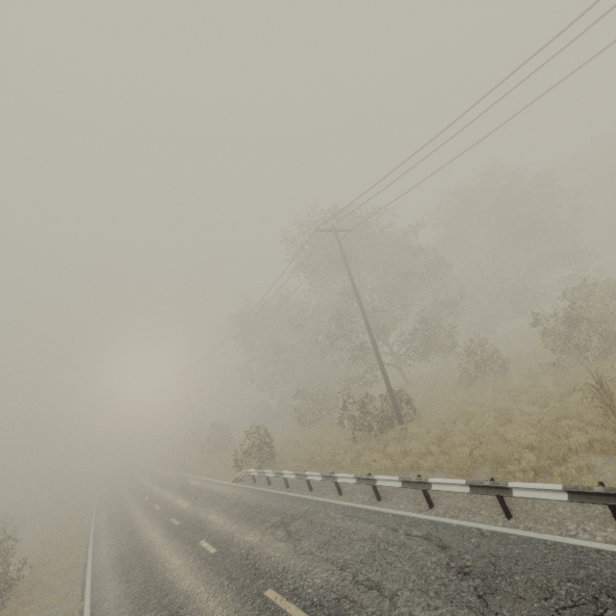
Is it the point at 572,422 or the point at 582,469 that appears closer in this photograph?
the point at 582,469

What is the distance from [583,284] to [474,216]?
16.9 metres

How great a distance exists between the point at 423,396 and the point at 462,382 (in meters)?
3.03

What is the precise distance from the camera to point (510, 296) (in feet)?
89.7

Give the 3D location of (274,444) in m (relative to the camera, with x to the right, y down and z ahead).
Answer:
(-2.68, 10.97, 24.81)

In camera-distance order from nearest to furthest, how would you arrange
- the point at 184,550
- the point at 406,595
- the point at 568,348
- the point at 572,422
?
the point at 406,595, the point at 572,422, the point at 184,550, the point at 568,348

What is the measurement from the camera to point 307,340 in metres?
28.9

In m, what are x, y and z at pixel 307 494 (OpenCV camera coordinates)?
(-0.02, 7.72, 12.77)

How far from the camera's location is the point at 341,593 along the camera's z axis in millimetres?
6273

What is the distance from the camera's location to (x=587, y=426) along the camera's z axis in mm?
9008

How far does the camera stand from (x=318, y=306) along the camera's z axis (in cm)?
3005

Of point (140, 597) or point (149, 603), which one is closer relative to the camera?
point (149, 603)

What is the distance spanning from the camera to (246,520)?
39.4 ft

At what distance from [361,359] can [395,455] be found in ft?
33.2

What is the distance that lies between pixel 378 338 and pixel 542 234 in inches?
649

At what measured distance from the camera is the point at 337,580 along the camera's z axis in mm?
6680

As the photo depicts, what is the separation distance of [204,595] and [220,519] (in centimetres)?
540

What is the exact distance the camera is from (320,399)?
27.1 meters

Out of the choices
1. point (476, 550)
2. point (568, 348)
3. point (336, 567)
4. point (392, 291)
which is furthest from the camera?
point (392, 291)

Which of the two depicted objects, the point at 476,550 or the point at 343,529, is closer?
the point at 476,550

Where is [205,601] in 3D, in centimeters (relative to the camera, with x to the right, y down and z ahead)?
(-262, 750, 789)

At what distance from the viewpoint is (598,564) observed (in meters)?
4.84
